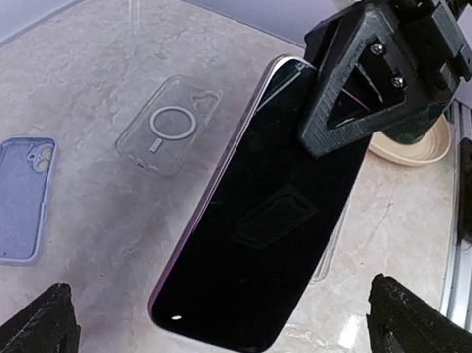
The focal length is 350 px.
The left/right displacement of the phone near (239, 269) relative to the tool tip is 1 centimeter to the right.
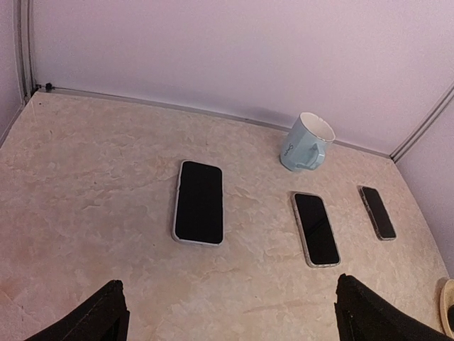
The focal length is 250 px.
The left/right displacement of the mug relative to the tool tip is 15 centimeters to the right.
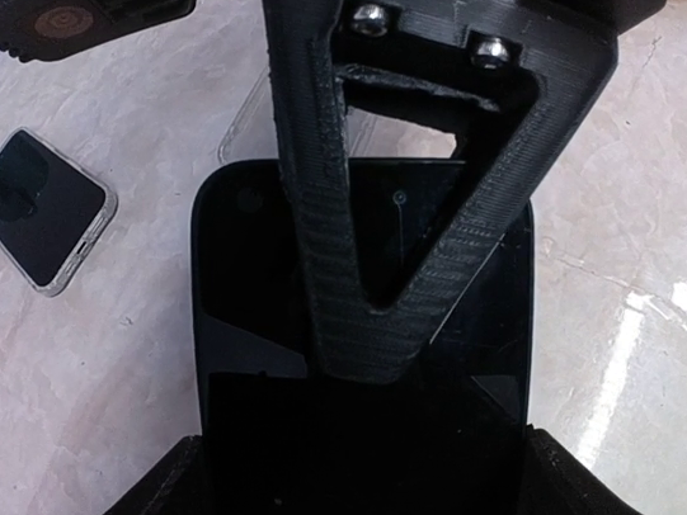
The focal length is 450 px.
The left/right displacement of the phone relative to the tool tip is 19 centimeters to the left.
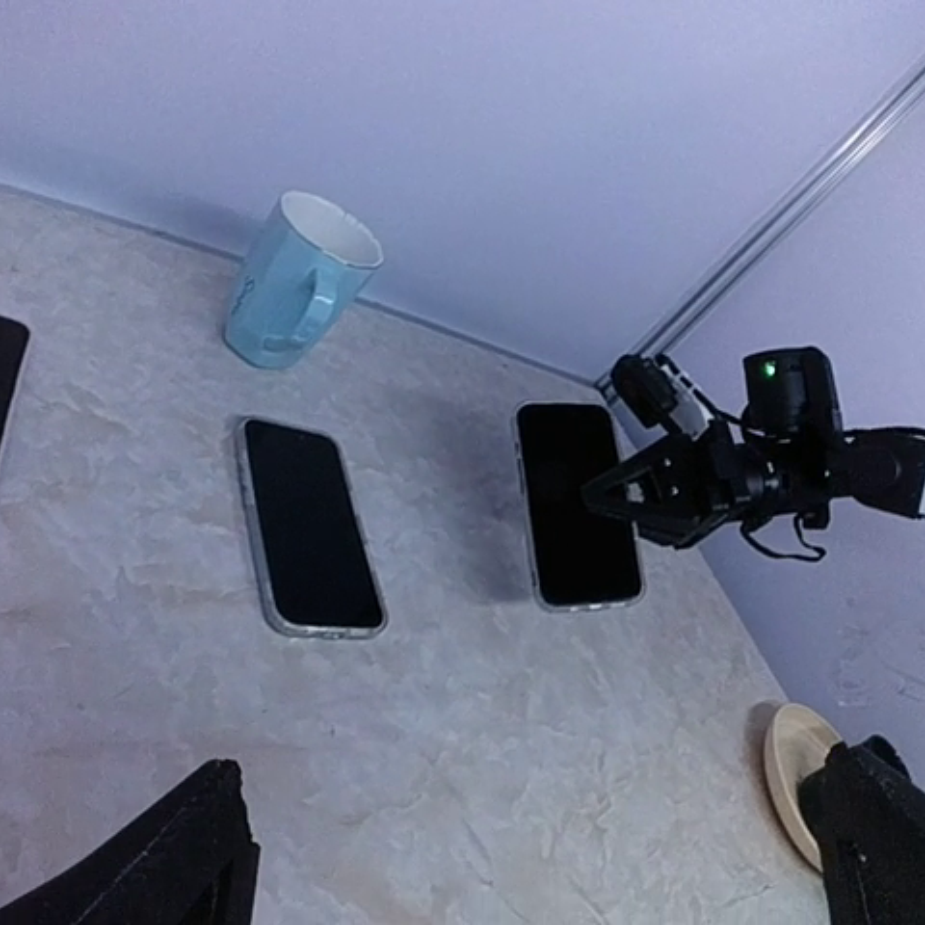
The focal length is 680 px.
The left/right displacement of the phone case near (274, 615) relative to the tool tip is 13 centimeters to the left.
